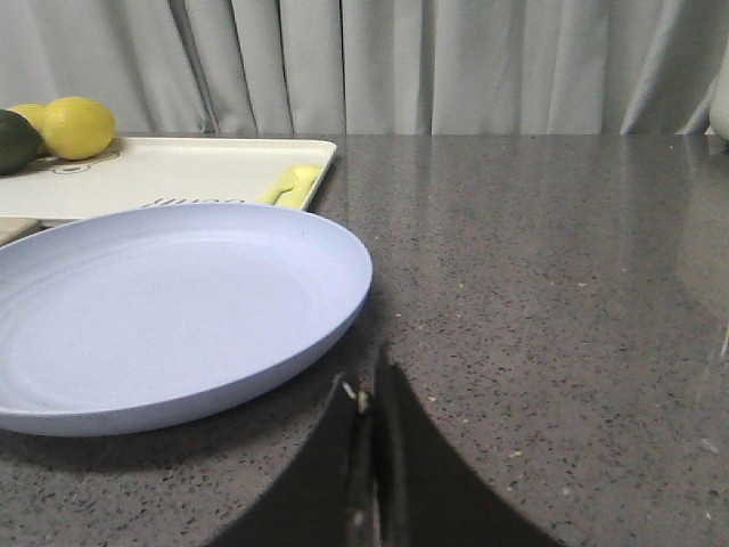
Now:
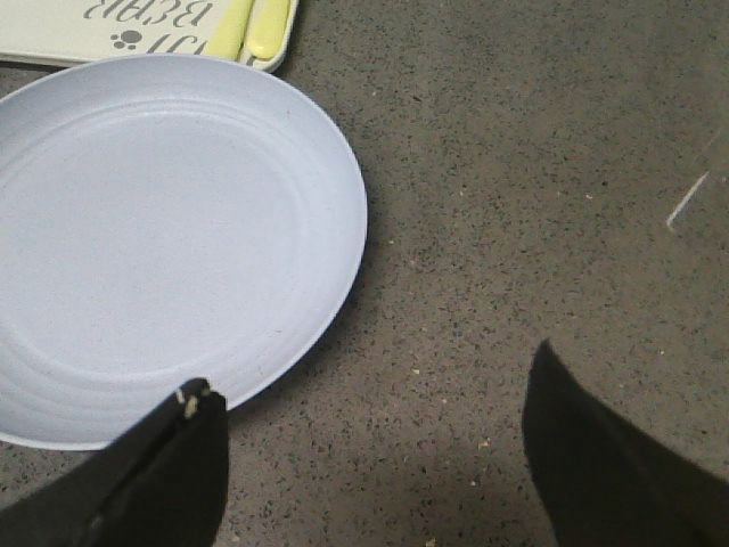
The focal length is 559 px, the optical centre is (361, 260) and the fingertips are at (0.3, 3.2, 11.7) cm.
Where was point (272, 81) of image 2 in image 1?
[291, 212]
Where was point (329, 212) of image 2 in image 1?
[338, 289]
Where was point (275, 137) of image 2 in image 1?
[291, 254]
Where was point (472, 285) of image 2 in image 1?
[481, 340]
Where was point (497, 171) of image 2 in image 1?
[492, 273]
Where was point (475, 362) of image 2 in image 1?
[494, 392]
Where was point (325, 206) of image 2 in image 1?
[334, 287]
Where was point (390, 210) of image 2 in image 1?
[395, 297]
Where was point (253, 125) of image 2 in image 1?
[272, 249]
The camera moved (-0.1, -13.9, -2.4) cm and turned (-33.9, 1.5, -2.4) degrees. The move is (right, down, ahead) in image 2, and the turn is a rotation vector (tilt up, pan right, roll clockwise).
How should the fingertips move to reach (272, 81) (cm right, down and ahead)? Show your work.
Same point in image 1: (291, 212)
Lens distortion: small
With the camera's turn undone = (291, 212) rotated by (33.9, -1.5, 2.4) degrees = (265, -195)
Shift in y = -195 - 81 = -276 px
Pixels from centre = -195 - 260 = -455 px
Depth = (focal length * move down - pixels from centre * move ahead) / shift = (559 * (-13.9) - (-455) * (-2.4)) / (-276) = (-7770.1 - 1092) / (-276) = -8862.1 / (-276) = 32.1 cm
Right of the camera = (x - centre x) * depth / focal length = (272 - 361) * 32.1 / 559 = -5.1 cm
Down from the camera = (y - centre y) * depth / focal length = (81 - 260) * 32.1 / 559 = -10.3 cm
From the fingertips = (right, down, depth) - fingertips = (-5.1, -10.3, 32.1) - (0.3, 3.2, 11.7) = (-5.4, -13.5, 20.4) cm
Between the fingers? no
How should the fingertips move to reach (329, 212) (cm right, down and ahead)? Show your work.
Same point in image 1: (338, 289)
Lens distortion: small
With the camera's turn undone = (338, 289) rotated by (33.9, -1.5, 2.4) degrees = (324, -77)
Shift in y = -77 - 212 = -289 px
Pixels from centre = -77 - 260 = -337 px
Depth = (focal length * move down - pixels from centre * move ahead) / shift = (559 * (-13.9) - (-337) * (-2.4)) / (-289) = (-7770.1 - 808.8) / (-289) = -8578.9 / (-289) = 29.7 cm
Right of the camera = (x - centre x) * depth / focal length = (329 - 361) * 29.7 / 559 = -1.7 cm
Down from the camera = (y - centre y) * depth / focal length = (212 - 260) * 29.7 / 559 = -2.6 cm
From the fingertips = (right, down, depth) - fingertips = (-1.7, -2.6, 29.7) - (0.3, 3.2, 11.7) = (-2.0, -5.8, 18.0) cm
Between the fingers? no
